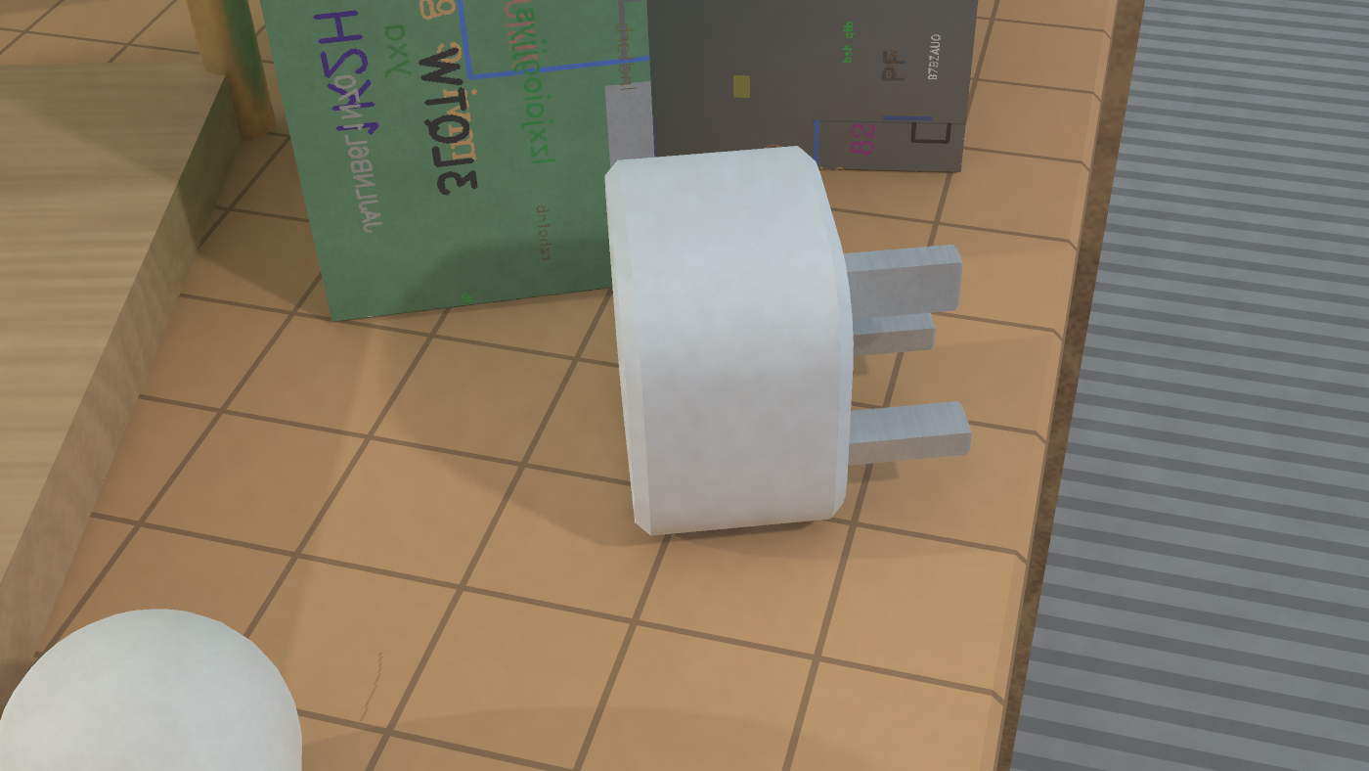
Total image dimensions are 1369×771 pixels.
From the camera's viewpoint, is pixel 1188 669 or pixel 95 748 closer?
pixel 95 748

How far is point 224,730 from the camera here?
0.164m

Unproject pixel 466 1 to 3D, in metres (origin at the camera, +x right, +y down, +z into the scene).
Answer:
(-0.030, -0.054, 0.224)

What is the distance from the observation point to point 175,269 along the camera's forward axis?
261 mm

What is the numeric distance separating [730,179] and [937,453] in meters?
0.046

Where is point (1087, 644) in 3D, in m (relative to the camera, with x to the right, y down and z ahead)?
(0.317, 0.203, 1.259)

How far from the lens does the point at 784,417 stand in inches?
7.79

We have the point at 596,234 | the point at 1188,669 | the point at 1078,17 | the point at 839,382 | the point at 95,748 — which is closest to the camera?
the point at 95,748

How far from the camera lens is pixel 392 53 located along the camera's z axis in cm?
22.7

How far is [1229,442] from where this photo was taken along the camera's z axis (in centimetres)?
142.4

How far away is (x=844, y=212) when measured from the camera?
27.6cm

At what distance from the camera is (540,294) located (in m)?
0.259

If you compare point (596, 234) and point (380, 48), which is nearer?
point (380, 48)

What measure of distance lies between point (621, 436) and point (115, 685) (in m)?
0.090

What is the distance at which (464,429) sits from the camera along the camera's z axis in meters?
0.237

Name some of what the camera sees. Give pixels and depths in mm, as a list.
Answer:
- plug [759, 340]: 191 mm

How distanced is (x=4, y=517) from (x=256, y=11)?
6.36 inches

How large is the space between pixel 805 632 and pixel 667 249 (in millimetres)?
53
